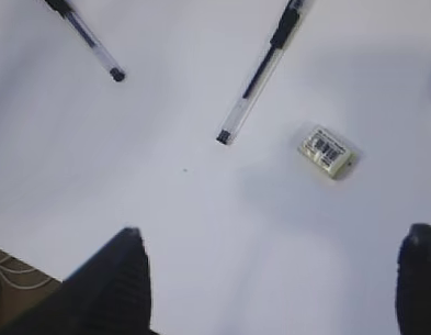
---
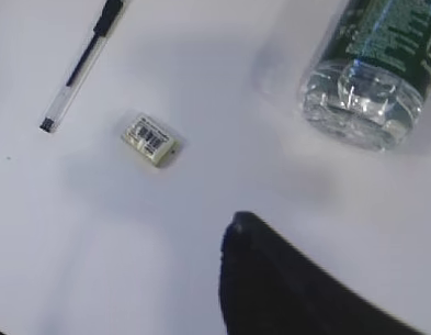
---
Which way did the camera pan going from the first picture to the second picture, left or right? Right
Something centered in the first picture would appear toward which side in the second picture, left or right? Left
